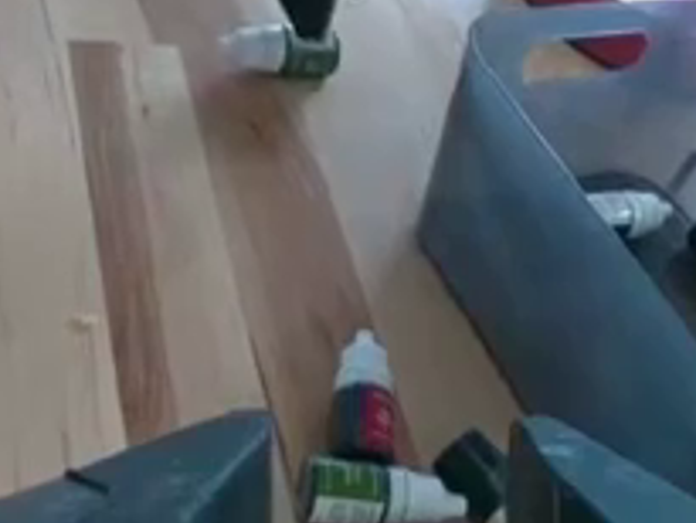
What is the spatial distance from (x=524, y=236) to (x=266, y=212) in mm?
96

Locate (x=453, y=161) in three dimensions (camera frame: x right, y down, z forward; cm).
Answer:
(3.5, -3.3, 37.2)

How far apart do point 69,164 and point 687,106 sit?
0.24 metres

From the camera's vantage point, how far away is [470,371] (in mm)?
368

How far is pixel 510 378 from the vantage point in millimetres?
367

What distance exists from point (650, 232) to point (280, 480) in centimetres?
19.7

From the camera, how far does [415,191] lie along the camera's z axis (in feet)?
1.38

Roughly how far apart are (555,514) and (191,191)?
0.31 metres

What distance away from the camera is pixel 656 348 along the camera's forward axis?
11.76 inches

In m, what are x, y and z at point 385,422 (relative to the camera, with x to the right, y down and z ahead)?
(0.010, 0.047, 0.322)

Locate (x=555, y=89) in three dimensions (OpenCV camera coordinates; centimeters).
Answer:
(7.5, -6.3, 40.8)

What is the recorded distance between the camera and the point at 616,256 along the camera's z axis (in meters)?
0.30

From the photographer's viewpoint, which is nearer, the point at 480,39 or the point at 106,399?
the point at 106,399

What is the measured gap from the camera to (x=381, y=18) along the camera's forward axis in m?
0.49

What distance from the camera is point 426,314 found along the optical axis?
378mm

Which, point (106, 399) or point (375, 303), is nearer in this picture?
point (106, 399)

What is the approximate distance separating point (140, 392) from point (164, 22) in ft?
0.60

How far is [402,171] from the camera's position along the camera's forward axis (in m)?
0.43

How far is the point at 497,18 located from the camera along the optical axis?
1.176ft

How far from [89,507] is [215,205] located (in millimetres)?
315
